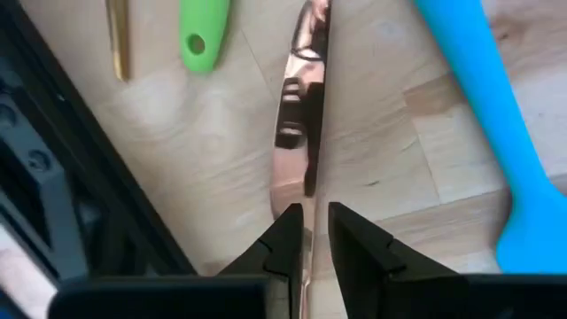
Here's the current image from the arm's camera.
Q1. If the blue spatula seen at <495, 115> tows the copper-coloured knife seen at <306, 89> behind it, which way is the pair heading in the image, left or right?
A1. Right.

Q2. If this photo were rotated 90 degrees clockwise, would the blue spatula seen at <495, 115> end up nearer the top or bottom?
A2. Bottom.

